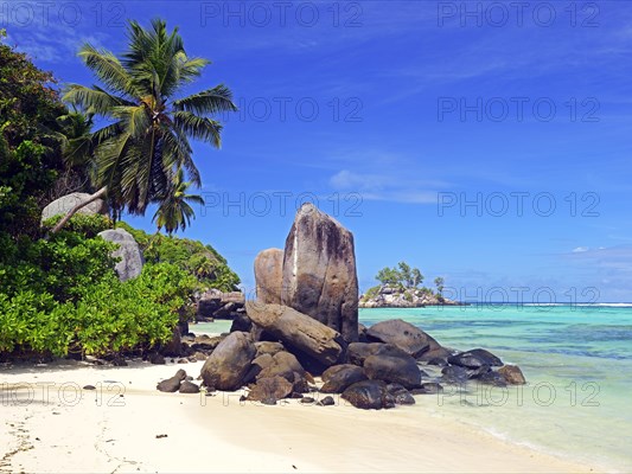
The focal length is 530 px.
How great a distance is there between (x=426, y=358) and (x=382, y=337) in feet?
5.86

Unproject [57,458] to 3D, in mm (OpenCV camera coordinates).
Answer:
(-2960, 2532, 6109)

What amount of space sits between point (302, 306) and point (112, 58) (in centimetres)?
1408

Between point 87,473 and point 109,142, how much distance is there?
63.9ft

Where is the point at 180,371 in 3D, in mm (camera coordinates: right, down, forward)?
(-3039, 3025, 11988)

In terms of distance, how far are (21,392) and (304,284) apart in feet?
30.0

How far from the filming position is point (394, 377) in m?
13.9

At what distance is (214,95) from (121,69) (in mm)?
4009

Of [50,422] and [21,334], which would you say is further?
[21,334]

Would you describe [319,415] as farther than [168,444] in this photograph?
Yes

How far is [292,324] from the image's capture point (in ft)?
49.0

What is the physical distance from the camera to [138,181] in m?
22.1

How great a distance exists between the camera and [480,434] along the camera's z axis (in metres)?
9.89

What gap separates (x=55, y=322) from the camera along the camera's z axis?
11670 mm

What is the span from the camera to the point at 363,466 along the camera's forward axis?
7.02 meters

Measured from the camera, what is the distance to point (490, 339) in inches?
1191

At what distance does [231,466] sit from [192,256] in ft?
165

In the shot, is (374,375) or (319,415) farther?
(374,375)

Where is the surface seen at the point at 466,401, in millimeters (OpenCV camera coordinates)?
(3645, 3976, 12902)

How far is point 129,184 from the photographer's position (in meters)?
22.0

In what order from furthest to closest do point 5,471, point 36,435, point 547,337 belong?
1. point 547,337
2. point 36,435
3. point 5,471

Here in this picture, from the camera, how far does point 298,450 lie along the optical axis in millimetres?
7410

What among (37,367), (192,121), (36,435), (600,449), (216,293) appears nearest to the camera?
(36,435)
